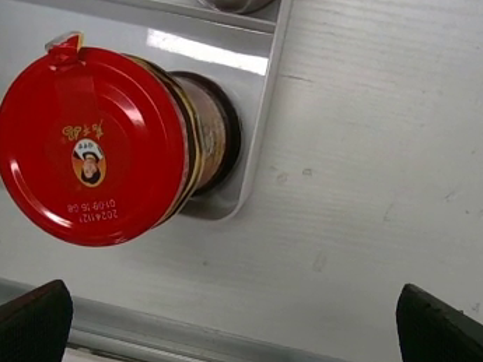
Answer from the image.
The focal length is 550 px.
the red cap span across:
6 cm.
